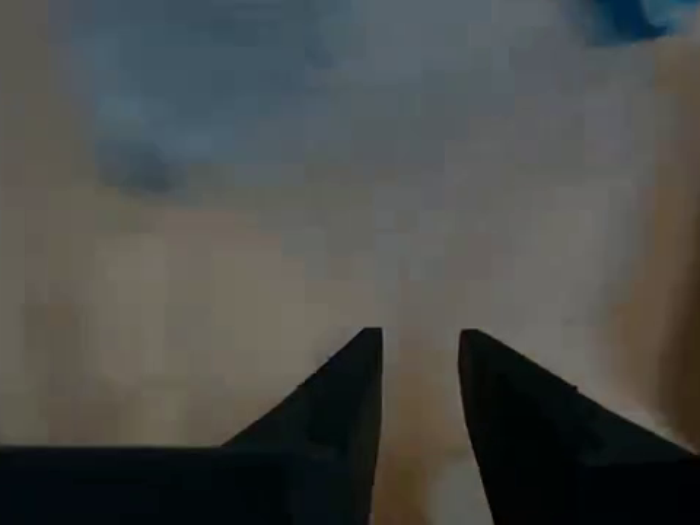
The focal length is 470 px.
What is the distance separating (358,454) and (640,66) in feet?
0.928

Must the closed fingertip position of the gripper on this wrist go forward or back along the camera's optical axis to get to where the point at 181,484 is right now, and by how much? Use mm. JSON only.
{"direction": "back", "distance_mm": 73}

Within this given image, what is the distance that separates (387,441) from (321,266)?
13.4cm

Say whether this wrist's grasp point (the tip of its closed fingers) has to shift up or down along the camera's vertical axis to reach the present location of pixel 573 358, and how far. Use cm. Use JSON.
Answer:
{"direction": "down", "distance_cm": 4.5}

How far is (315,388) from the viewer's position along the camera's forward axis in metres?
0.073

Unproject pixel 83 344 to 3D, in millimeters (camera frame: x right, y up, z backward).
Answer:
(-159, -49, -290)

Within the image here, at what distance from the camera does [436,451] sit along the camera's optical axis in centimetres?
32.6

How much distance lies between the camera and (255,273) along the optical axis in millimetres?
281

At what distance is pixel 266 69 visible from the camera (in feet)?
0.805

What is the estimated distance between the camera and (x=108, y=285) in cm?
27.9

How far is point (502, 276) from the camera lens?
0.947 ft

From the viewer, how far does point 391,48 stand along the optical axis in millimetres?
245

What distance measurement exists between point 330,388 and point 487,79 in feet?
0.748

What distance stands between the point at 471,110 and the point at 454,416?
19.9 cm

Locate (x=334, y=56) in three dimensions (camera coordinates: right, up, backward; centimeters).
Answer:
(-0.8, 10.6, -24.5)

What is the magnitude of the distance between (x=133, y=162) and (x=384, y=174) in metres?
0.135

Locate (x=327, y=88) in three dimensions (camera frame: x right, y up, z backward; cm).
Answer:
(-1.2, 9.1, -25.0)

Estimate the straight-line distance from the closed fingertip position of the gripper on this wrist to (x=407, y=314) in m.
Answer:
0.187

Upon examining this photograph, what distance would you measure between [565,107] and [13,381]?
0.363 meters

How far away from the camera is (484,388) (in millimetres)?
86

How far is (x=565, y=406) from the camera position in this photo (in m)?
0.066

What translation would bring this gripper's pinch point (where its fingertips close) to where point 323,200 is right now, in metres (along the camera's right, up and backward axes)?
(-0.032, 0.054, -0.161)
